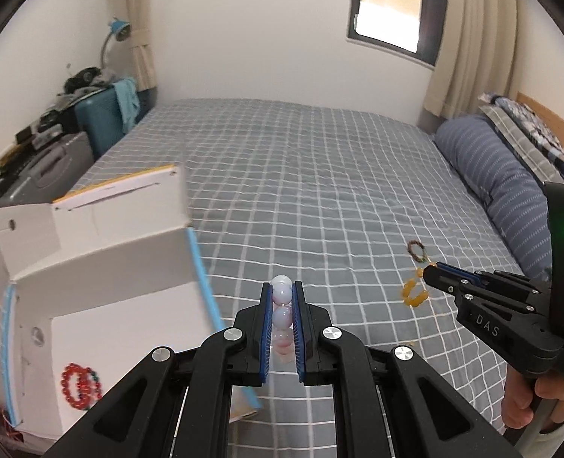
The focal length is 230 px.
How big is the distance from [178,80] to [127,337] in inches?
47.62

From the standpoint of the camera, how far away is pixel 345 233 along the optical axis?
480mm

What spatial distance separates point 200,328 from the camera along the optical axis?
299mm

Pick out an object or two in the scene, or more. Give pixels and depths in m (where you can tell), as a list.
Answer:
- red bead bracelet (80, 380)
- striped blue bolster pillow (501, 184)
- white box (94, 274): 0.245 m
- pale pink bead bracelet (281, 293)

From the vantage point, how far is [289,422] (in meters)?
0.215

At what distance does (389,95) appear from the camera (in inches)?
38.06

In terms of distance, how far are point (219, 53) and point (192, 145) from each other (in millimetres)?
578

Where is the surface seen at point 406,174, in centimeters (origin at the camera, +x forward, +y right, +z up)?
(74.0, 45.2, 20.1)

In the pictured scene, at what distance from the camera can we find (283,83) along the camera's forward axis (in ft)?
3.220

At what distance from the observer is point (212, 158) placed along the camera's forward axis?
686 mm

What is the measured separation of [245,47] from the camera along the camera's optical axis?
33.42 inches

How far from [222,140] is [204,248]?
53.2 centimetres

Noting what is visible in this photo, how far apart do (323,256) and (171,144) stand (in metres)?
0.691

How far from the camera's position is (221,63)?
35.56 inches

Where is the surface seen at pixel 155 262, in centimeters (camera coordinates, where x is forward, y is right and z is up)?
(29.0, -17.8, -4.7)

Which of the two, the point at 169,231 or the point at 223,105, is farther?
the point at 223,105

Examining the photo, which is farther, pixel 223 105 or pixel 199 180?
pixel 223 105
